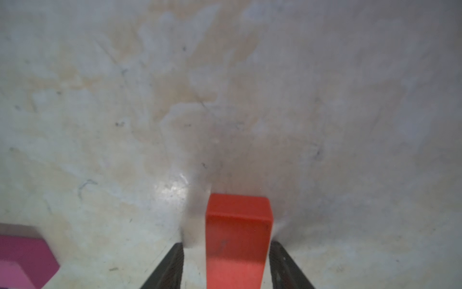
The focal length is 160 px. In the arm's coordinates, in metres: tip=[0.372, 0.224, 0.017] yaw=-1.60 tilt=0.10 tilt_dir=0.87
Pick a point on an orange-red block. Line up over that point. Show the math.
Orange-red block: pixel (239, 238)
Spot straight below the gripper: (229, 243)
Offset right in the picture ≈ 0.005 m
Offset up in the picture ≈ 0.024 m
Picture right, in the arm's axes = (cos(yaw), sin(yaw)) = (cos(-1.60), sin(-1.60)) = (-0.029, -1.000)
Picture up, in the arm's axes = (-sin(yaw), cos(yaw)) = (1.000, -0.029)
Move = offset right * picture right + offset up * picture up = 0.005 * (-0.029, -1.000) + 0.024 * (1.000, -0.029) = (0.024, -0.006) m
New position = tip + move = (0.372, 0.224) + (0.024, -0.006) = (0.396, 0.218) m
Length of the move = sqrt(0.024^2 + (-0.006)^2) = 0.025 m
Already lined up (within 0.02 m)? 0.025 >= 0.02, so no
